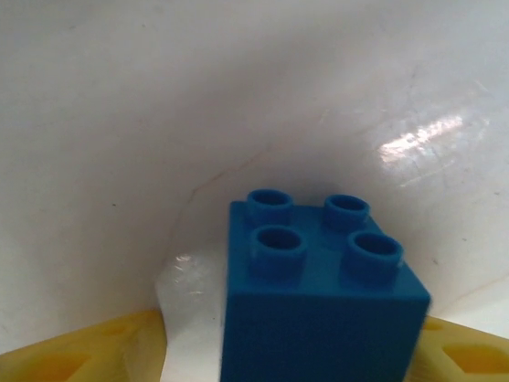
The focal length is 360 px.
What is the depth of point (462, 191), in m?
0.083
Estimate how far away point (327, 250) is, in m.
0.063
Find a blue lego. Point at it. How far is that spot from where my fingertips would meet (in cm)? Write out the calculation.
Where the fingertips would meet: at (268, 326), depth ≈ 9.4 cm
Blue lego: at (317, 313), depth ≈ 5.4 cm
Forward = object depth − fingertip depth = 5.4 − 9.4 = -4.0 cm
Right of the fingertips ≈ 0.7 cm
Down from the fingertips ≈ -1.7 cm
Total distance = √(forward² + right² + down²) = √((-4.0)² + 0.7² + (-1.7)²) = 4.4 cm
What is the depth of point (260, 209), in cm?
6.6
